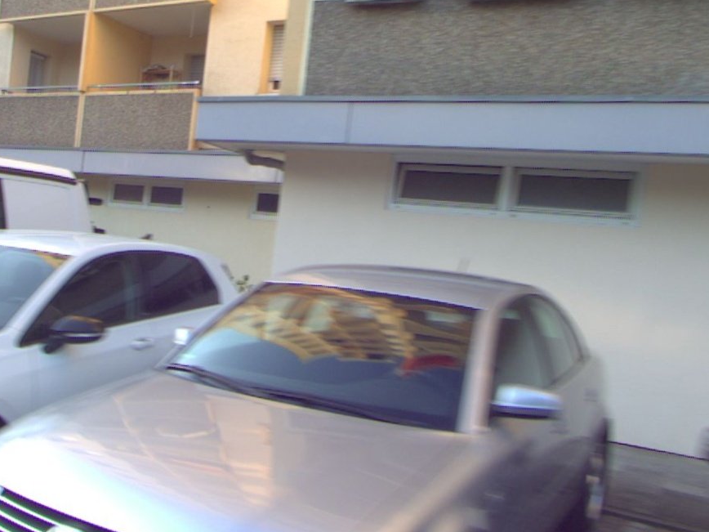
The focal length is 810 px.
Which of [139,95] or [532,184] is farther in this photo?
[139,95]

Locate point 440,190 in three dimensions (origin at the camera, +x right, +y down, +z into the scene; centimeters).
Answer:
(87, -77, 876)

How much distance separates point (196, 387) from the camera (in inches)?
129

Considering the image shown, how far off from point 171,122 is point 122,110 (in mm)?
1253

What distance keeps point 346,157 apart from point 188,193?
6.44 m

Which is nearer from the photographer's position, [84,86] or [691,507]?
[691,507]

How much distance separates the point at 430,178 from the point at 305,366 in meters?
4.61

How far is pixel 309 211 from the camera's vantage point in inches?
362

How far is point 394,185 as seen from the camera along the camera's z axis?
8.85m

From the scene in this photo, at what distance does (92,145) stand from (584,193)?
1031cm

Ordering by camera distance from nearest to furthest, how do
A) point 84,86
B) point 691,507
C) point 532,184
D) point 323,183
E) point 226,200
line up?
point 691,507
point 532,184
point 323,183
point 226,200
point 84,86

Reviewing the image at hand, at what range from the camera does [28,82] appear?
17.5m

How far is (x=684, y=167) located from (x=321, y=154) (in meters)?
3.61

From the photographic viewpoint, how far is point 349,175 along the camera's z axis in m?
9.05

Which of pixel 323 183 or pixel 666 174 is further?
pixel 323 183

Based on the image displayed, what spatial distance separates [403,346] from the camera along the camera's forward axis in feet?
17.2

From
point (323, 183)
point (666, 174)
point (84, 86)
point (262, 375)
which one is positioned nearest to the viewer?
point (262, 375)

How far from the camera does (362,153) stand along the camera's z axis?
8.87 m

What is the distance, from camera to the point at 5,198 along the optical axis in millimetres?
6515

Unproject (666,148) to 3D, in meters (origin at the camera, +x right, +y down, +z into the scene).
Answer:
(2.52, -0.92, 7.12)

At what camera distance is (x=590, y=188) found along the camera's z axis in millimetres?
8206

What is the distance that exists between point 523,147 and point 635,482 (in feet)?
9.44

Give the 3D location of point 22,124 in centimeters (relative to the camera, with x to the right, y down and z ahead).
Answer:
(-700, -289, 1624)
